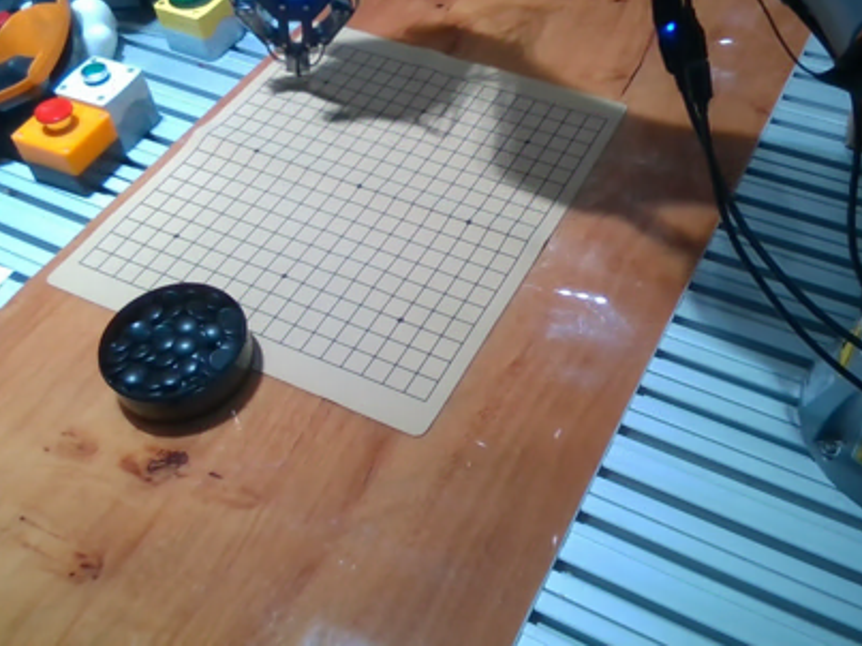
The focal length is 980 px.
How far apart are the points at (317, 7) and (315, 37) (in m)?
0.047
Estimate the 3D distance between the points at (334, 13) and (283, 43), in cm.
7.3
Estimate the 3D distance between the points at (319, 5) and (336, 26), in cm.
3.4
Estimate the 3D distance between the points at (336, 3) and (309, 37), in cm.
5.4
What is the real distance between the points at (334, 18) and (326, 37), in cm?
2.8
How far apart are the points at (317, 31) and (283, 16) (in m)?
0.055
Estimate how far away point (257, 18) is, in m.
1.109
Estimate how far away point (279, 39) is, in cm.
113.5
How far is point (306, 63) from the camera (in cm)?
116.4
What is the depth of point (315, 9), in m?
1.103
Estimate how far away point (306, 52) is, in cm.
115.1
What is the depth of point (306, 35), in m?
1.130
